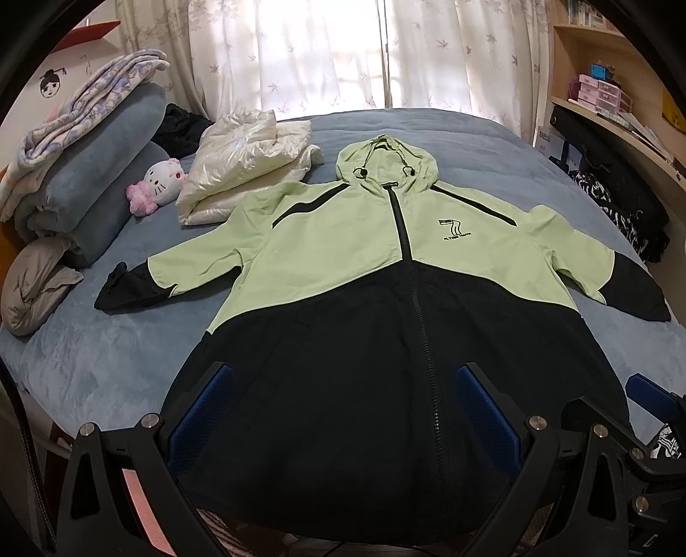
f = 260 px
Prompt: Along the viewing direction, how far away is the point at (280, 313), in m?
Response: 0.327 meters or so.

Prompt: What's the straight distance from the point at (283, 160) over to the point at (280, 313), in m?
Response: Estimated: 0.352 meters.

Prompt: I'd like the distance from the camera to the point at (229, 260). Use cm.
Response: 38.4 centimeters from the camera.

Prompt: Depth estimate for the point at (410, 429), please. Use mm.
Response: It's about 216 millimeters away.

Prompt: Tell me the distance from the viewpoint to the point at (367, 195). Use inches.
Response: Close to 20.6 inches.

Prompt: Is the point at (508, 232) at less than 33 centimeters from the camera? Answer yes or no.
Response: no

